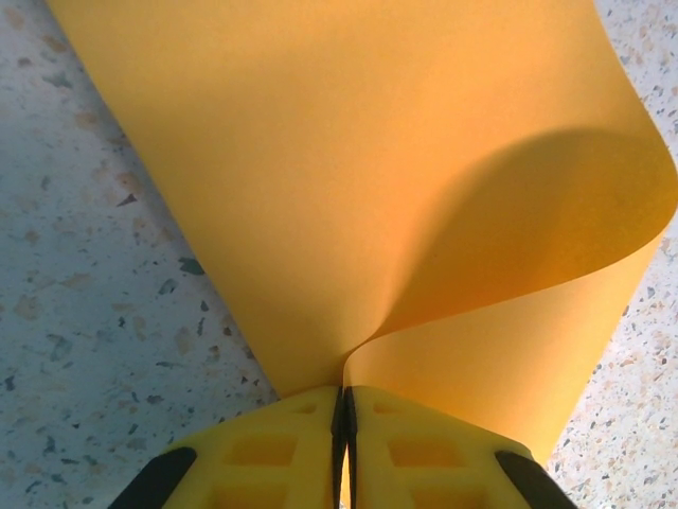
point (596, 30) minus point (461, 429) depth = 24 millimetres
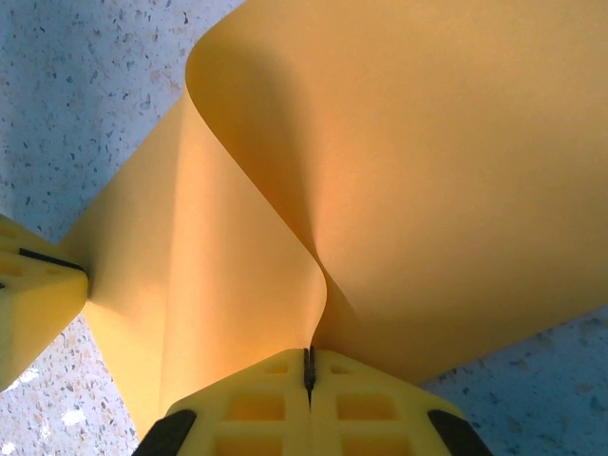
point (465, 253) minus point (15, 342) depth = -28 millimetres
